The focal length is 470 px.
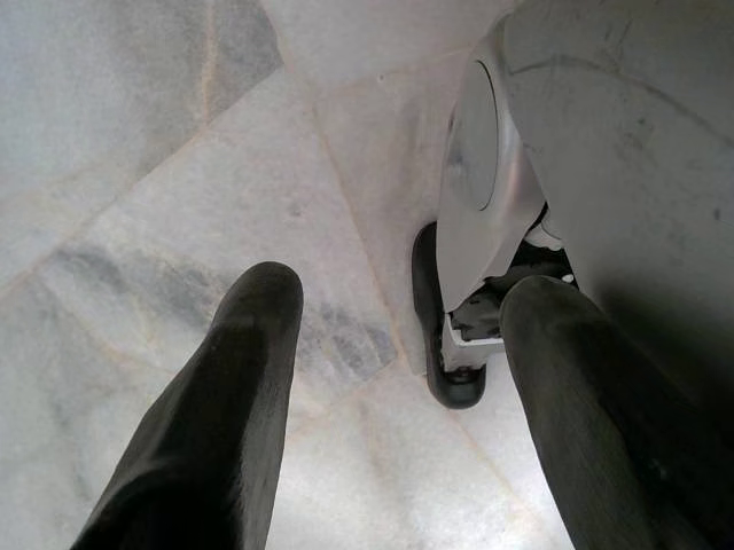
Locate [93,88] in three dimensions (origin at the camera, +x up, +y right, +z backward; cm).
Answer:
(20.4, -30.3, -51.5)

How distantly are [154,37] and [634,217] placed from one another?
0.567 meters

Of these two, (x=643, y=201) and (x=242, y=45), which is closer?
(x=643, y=201)

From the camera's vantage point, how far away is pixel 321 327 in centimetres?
53.3

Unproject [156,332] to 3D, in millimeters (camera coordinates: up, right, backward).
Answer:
(-69, -245, -541)

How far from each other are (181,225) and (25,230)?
18.0cm

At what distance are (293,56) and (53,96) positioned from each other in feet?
0.885

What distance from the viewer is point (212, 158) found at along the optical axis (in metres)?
0.519

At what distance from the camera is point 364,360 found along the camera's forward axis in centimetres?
53.4

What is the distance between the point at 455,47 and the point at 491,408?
401 mm

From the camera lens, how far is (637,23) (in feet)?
0.281

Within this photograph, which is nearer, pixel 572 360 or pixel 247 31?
pixel 572 360

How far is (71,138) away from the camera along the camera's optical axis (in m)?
0.520

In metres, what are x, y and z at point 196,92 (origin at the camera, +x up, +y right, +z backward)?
(0.199, -0.188, -0.513)

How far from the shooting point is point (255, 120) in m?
0.514

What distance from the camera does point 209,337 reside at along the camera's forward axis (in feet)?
0.236

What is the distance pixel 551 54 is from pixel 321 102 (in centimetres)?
42.5

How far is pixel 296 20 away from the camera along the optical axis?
1.655 feet

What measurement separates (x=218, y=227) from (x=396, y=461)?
33.6cm

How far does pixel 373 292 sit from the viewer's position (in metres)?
0.528
